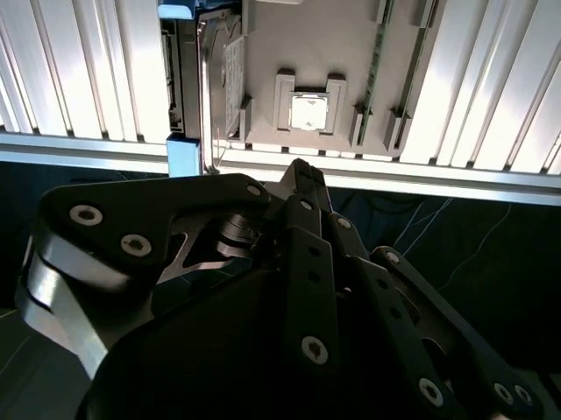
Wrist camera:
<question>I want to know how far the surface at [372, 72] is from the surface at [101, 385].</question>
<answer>31.3 centimeters</answer>
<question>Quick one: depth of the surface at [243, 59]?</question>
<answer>30.2 centimeters</answer>
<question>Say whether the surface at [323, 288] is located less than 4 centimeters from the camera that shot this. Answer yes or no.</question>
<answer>no</answer>
